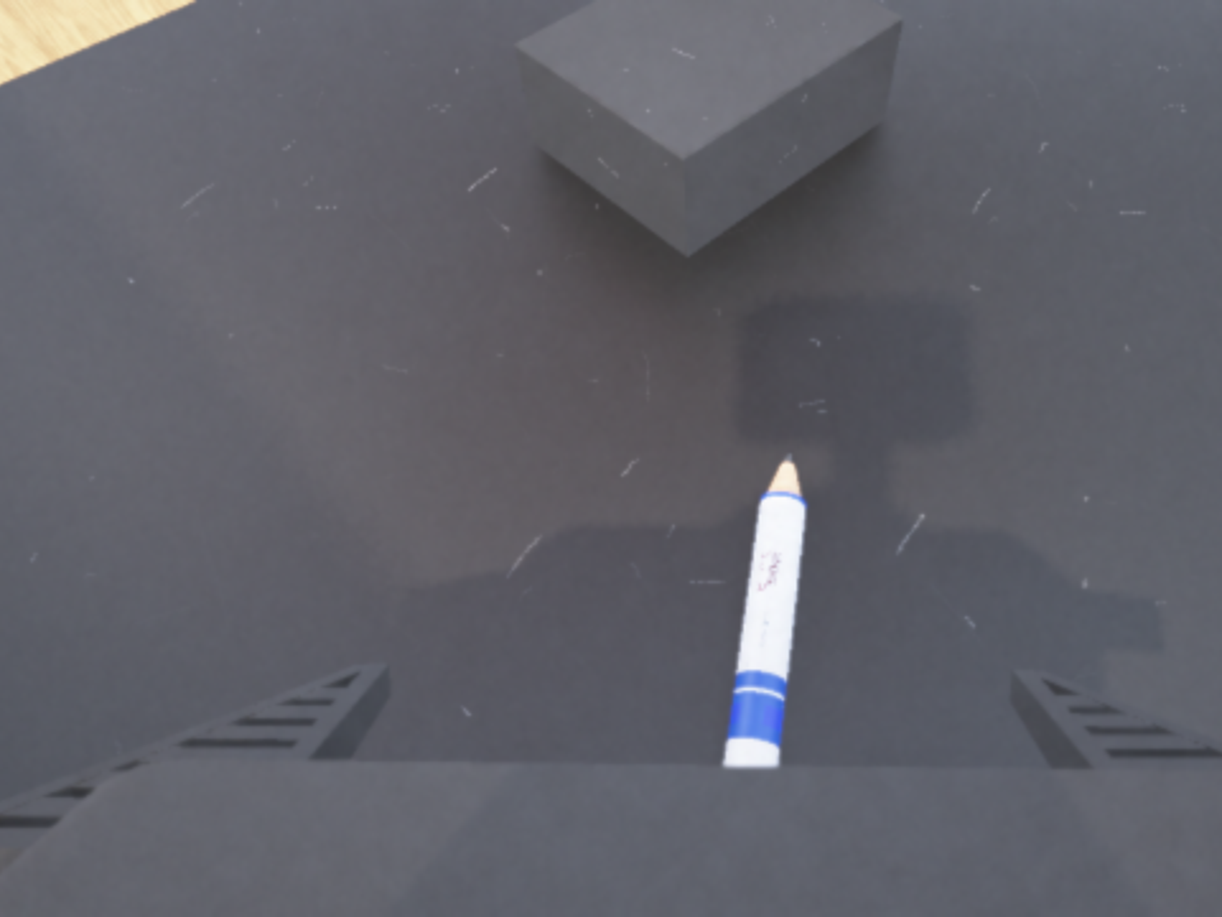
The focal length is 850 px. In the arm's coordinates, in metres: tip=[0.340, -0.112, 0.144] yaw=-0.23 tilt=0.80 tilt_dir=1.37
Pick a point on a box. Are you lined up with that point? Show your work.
Box: at (706, 100)
Spot straight below the gripper: (704, 765)
Offset right in the picture ≈ 0.000 m
Offset up in the picture ≈ 0.171 m
Picture right, in the arm's axes = (cos(yaw), sin(yaw)) = (cos(-0.23), sin(-0.23)) = (0.974, -0.228)
Picture up, in the arm's axes = (-sin(yaw), cos(yaw)) = (0.228, 0.974)
Move = offset right × picture right + offset up × picture up = 0.000 × (0.974, -0.228) + 0.171 × (0.228, 0.974) = (0.039, 0.167) m
New position = tip + move = (0.340, -0.112) + (0.039, 0.167) = (0.379, 0.055) m
Length of the move = √(0.039² + 0.167²) = 0.171 m
Lined up (within 0.02 m)? 0.171 ≥ 0.02, so no
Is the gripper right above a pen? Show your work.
Pen: at (767, 625)
Spot straight below the gripper: (704, 765)
Offset right in the picture ≈ 0.014 m
Offset up in the picture ≈ 0.027 m
Picture right, in the arm's axes = (cos(yaw), sin(yaw)) = (cos(-0.23), sin(-0.23)) = (0.974, -0.228)
Picture up, in the arm's axes = (-sin(yaw), cos(yaw)) = (0.228, 0.974)
Move = offset right × picture right + offset up × picture up = 0.014 × (0.974, -0.228) + 0.027 × (0.228, 0.974) = (0.020, 0.023) m
New position = tip + move = (0.340, -0.112) + (0.020, 0.023) = (0.360, -0.089) m
Length of the move = √(0.020² + 0.023²) = 0.030 m
Lined up (within 0.02 m)? 0.030 ≥ 0.02, so no
